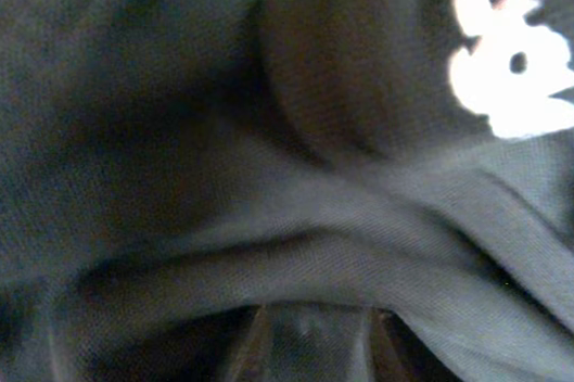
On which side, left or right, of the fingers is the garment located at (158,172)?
Left.
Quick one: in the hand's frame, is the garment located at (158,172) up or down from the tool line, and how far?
Up 0.036 metres.
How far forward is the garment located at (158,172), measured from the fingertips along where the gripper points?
0.013 metres.
